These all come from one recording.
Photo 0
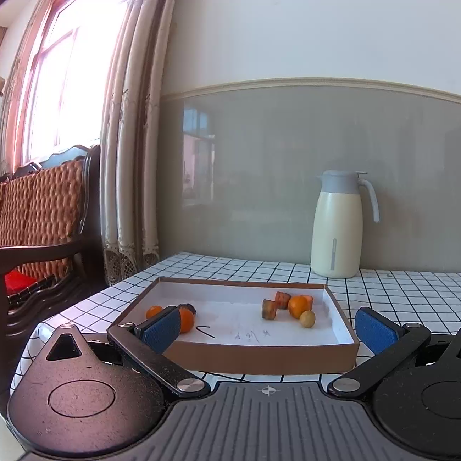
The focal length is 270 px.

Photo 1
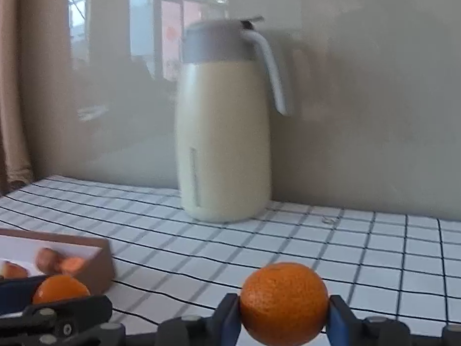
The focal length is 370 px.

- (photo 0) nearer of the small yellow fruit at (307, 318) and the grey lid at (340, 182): small yellow fruit
